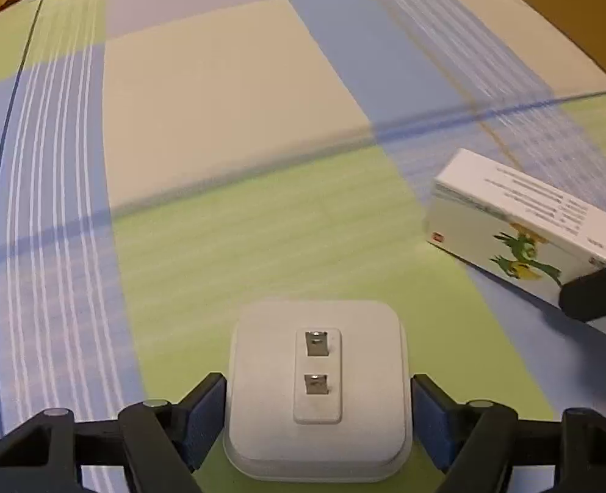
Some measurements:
Report the depth value at the point at (332, 62). Reply in plain English.
Answer:
The point at (332, 62) appears at a camera distance of 27.0 cm.
Under 30 cm from the camera, the point at (229, 259)?
Answer:
yes
Depth to the point at (126, 344), please. Reply in plain English.
Answer:
The estimated depth of the point at (126, 344) from the camera is 17.1 cm.
please estimate depth for the point at (259, 227)
Reply in plain English.
Answer:
The point at (259, 227) sits 20.2 cm from the camera.
Checking: how far is the point at (56, 186) from my camera right now? Reply in plain English.
Answer:
The point at (56, 186) sits 21.5 cm from the camera.
